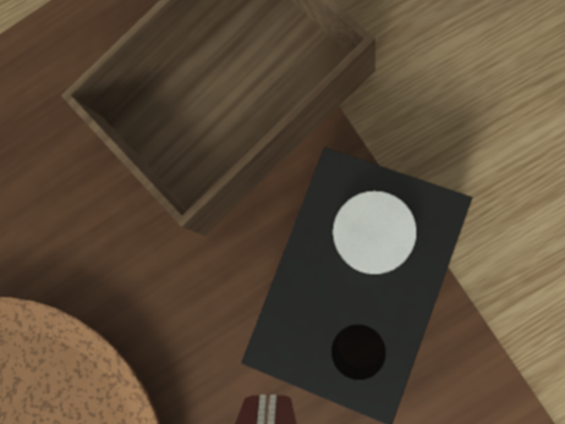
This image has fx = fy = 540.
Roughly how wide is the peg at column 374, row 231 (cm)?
3.2
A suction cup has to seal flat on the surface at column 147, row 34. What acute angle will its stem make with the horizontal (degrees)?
0
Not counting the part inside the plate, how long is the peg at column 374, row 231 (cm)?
0.8
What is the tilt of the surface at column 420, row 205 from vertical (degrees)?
90
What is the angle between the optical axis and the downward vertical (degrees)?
14
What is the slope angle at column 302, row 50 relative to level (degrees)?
0
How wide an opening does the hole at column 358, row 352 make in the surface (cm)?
2.1
